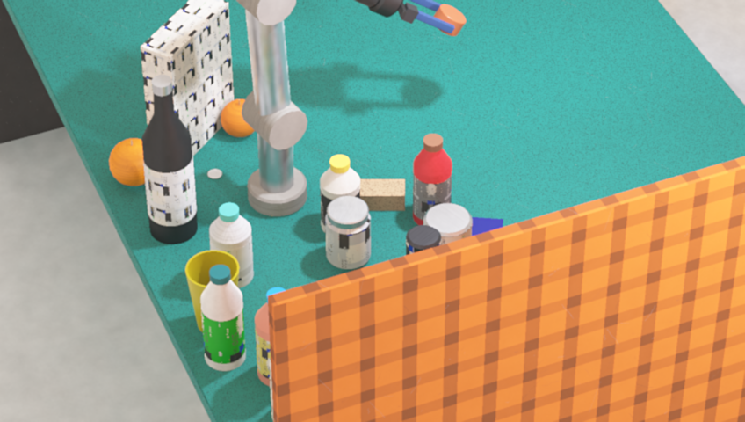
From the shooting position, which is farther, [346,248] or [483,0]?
[483,0]

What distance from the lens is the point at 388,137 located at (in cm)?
395.8

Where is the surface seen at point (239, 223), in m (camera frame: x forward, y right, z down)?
(3.635, -0.201, 0.019)

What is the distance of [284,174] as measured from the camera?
3.783m

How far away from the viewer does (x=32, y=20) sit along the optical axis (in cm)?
419.1

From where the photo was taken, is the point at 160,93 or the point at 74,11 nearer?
the point at 160,93

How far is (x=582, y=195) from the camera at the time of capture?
3851 millimetres

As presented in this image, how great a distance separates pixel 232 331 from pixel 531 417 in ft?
1.639

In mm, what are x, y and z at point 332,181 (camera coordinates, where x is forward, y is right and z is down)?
(3717, -62, -46)

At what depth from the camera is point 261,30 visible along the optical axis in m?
3.577

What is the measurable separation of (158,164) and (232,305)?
0.295 m

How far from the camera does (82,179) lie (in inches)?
198.50

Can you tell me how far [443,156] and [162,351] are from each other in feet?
3.742

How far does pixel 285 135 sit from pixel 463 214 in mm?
304

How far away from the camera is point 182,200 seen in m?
3.716

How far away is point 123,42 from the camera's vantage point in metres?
4.145
